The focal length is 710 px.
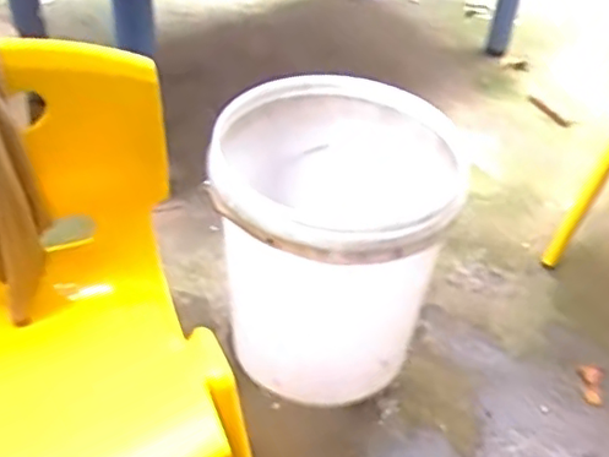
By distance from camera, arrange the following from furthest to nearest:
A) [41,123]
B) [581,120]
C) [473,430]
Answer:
[581,120]
[473,430]
[41,123]

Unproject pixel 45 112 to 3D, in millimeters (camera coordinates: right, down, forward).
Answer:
(-228, -103, 637)

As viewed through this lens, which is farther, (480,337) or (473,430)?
(480,337)

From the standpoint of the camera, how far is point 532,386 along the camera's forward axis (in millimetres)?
992

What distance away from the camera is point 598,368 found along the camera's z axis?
1.025m

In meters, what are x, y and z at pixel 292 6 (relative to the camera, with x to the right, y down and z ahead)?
(-0.028, -0.518, 1.664)

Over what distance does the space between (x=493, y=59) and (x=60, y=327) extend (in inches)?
49.66

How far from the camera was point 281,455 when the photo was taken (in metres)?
0.937

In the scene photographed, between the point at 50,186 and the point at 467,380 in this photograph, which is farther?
the point at 467,380

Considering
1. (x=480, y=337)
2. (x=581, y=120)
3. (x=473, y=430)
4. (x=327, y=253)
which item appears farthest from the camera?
(x=581, y=120)

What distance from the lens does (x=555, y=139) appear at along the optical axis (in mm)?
1453

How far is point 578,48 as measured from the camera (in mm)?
1641

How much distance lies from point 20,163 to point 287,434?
1.641ft

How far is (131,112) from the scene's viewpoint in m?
0.642

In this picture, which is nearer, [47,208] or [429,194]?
[47,208]

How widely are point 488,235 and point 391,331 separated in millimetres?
367

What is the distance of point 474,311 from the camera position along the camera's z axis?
1103 millimetres

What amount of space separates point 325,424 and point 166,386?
34.8cm

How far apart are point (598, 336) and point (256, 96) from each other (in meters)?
0.639

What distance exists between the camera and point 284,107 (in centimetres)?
92.2

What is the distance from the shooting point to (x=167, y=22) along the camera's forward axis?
1.500 metres

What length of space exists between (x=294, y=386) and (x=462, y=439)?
0.771 feet

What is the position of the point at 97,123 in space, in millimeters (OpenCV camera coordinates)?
(-186, -95, 647)
